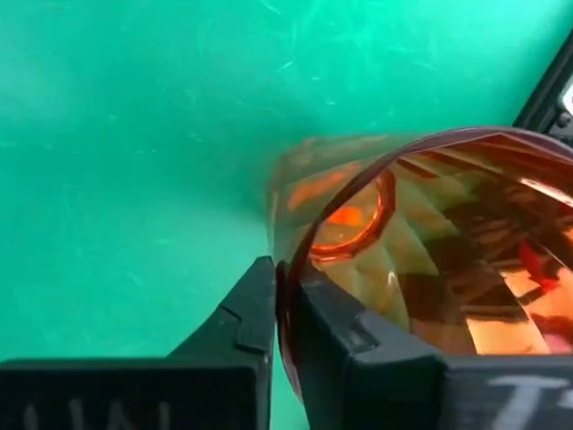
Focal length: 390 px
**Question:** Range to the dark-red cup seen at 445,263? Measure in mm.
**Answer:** 152 millimetres

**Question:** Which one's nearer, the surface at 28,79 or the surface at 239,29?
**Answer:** The surface at 28,79

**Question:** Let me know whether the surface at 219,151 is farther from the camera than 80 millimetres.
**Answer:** Yes

